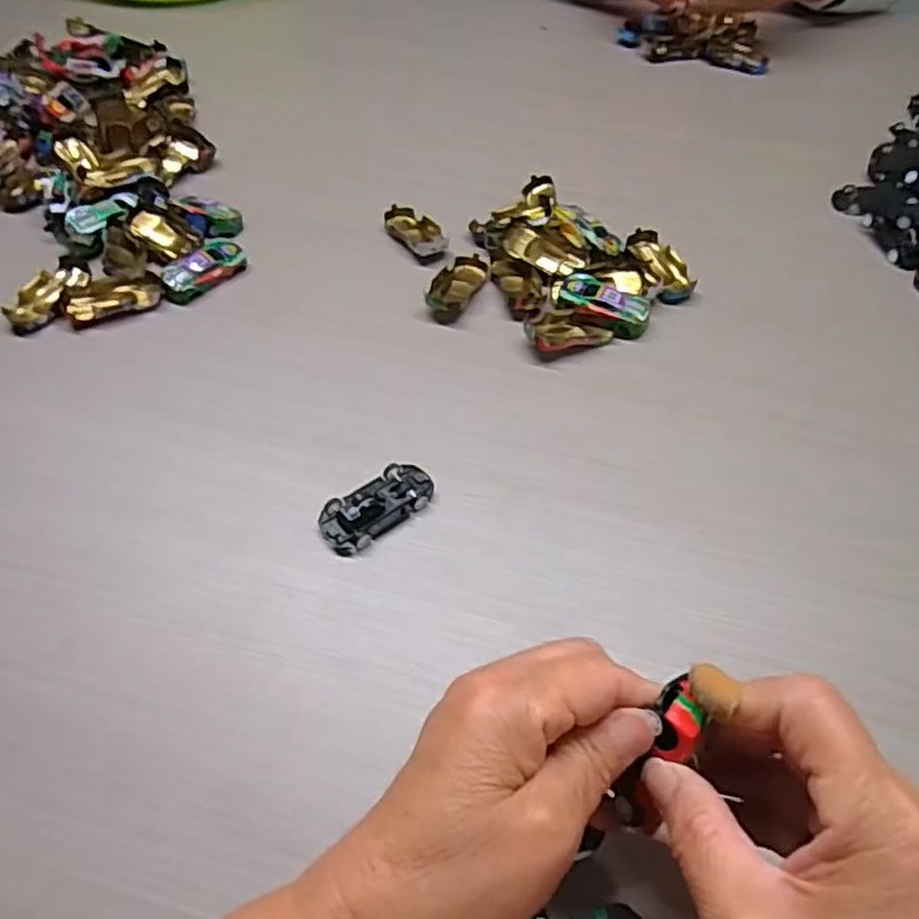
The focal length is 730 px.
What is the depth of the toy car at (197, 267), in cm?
52.5
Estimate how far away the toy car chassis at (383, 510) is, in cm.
39.9
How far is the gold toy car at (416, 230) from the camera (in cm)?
56.2
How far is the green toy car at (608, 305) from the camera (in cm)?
49.9
